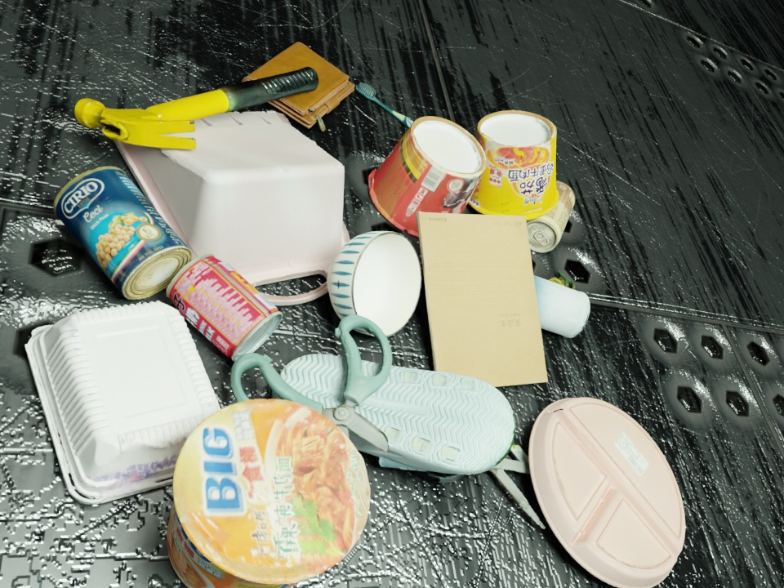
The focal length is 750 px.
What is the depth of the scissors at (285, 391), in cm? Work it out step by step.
Edge pixels: (231, 372), (389, 372)
Actual size across the line of sight ≈ 15.0 cm
Size in the image = 389 − 231 = 158 px
Depth = focal length × actual size ÷ size in the image = 750 × 15.0 ÷ 158 = 71.2 cm
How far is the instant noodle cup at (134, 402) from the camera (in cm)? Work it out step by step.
Edge pixels: (102, 307), (154, 488)
Actual size across the line of sight ≈ 16.3 cm
Size in the image = √((154 − 102)² + (488 − 307)²) = 188 px
Depth = focal length × actual size ÷ size in the image = 750 × 16.3 ÷ 188 = 65.0 cm
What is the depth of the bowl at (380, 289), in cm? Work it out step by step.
Edge pixels: (387, 230), (387, 336)
Actual size across the line of sight ≈ 11.7 cm
Size in the image = 336 − 230 = 106 px
Depth = focal length × actual size ÷ size in the image = 750 × 11.7 ÷ 106 = 82.8 cm
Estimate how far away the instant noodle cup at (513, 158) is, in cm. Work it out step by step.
Edge pixels: (513, 110), (513, 215)
Actual size across the line of sight ≈ 14.8 cm
Size in the image = 215 − 110 = 105 px
Depth = focal length × actual size ÷ size in the image = 750 × 14.8 ÷ 105 = 105.7 cm
